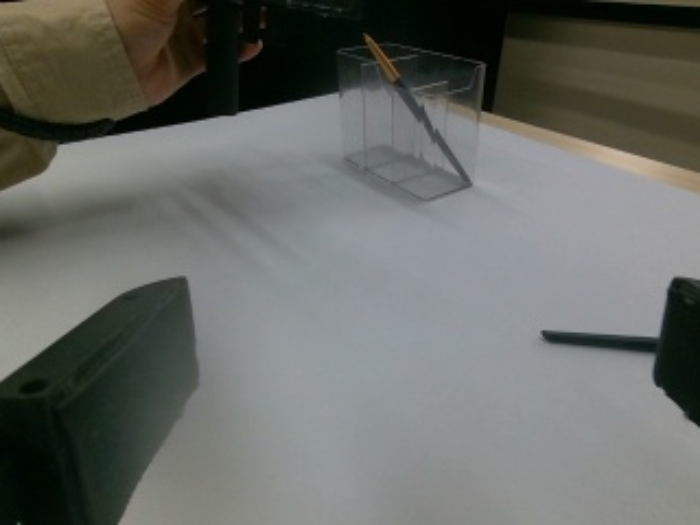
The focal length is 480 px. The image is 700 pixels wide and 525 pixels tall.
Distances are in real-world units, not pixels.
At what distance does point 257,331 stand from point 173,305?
0.619ft

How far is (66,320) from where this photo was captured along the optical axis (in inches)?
11.14

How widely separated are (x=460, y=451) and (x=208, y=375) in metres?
0.126

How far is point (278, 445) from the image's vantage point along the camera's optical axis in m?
0.202

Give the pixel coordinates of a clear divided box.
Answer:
[414,121]

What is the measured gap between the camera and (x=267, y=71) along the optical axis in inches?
36.24

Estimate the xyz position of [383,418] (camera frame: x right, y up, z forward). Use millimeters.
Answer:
(15, -69, 208)

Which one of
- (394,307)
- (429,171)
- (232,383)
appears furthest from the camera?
(429,171)

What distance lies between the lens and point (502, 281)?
11.31 inches

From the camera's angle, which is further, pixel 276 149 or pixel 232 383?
pixel 276 149

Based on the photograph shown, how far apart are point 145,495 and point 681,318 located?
7.56 inches

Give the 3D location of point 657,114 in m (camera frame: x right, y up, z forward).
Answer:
(0.887, 0.426, 1.309)

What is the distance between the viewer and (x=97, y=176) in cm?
46.3

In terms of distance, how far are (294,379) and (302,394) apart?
0.038ft

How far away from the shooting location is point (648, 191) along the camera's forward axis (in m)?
0.379

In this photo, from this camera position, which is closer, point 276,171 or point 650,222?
point 650,222

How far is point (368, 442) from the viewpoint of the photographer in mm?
198

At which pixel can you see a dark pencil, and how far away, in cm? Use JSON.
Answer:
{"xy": [598, 340], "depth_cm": 23.4}

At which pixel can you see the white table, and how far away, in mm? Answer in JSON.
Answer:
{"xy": [355, 318], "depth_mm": 267}

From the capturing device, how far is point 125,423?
2.59 inches
